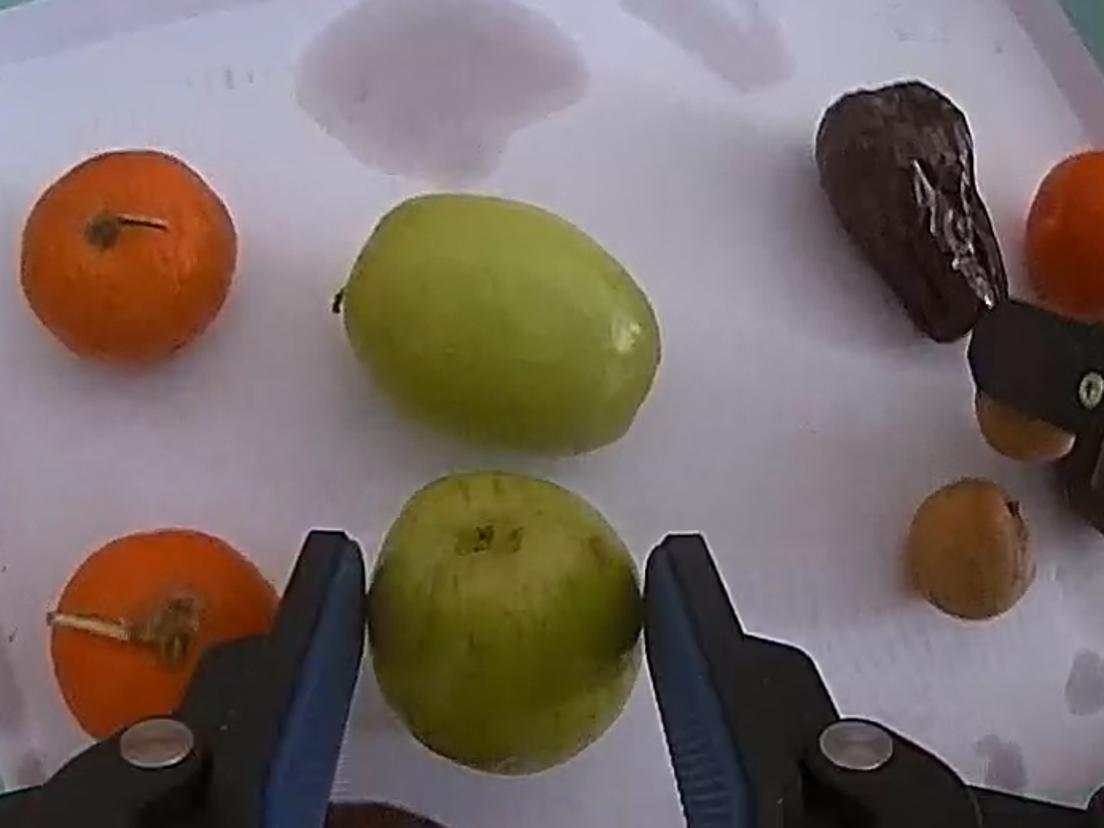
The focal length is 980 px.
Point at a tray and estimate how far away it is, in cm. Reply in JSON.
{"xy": [676, 2], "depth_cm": 22.3}
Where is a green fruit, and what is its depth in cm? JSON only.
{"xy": [497, 325], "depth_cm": 14.6}
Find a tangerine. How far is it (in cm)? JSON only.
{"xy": [1100, 225], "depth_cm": 18.5}
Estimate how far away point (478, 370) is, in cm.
14.7
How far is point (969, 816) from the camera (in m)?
0.063
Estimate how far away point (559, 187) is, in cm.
19.6
